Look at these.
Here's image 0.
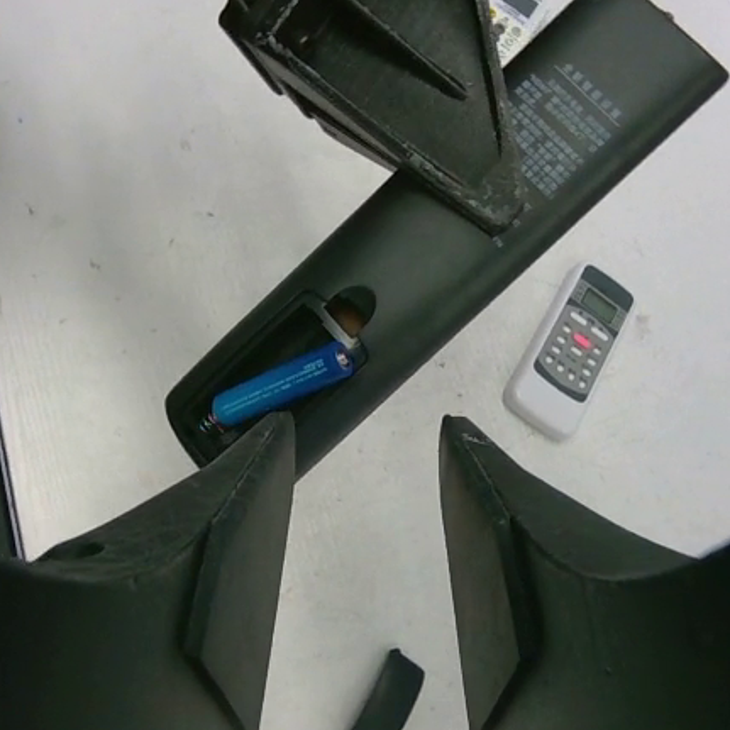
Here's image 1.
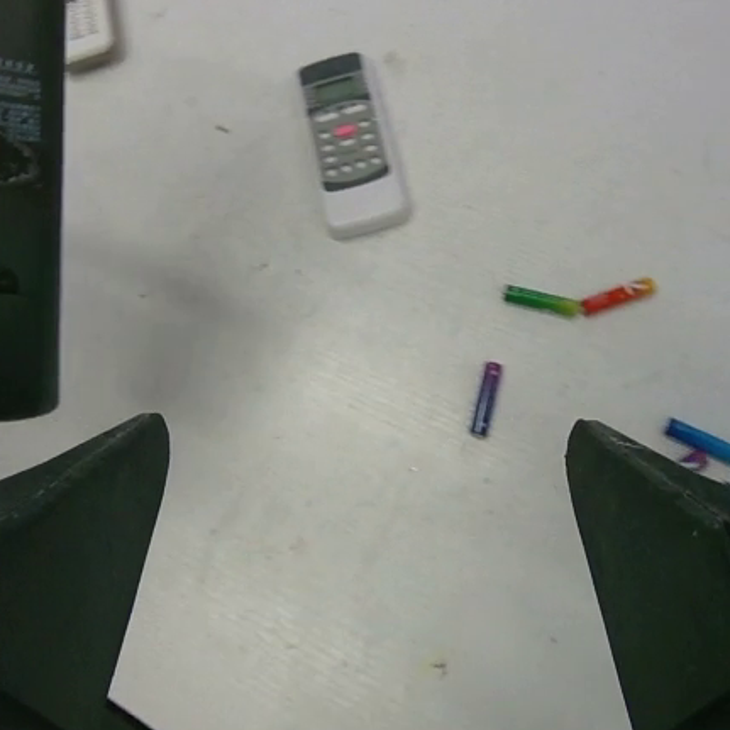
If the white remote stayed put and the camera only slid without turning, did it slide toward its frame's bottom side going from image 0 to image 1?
yes
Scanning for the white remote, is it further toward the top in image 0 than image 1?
no
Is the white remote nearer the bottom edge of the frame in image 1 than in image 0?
no
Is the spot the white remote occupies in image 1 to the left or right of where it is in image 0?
left
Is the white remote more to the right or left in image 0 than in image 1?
right
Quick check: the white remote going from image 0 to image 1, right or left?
left
